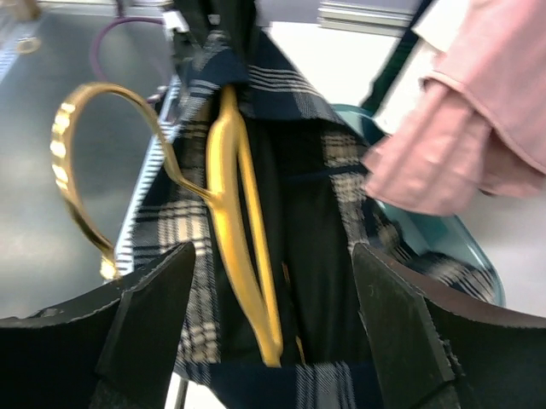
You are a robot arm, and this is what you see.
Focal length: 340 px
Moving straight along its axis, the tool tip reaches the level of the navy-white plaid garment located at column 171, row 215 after 41 mm.
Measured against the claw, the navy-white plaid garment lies left.
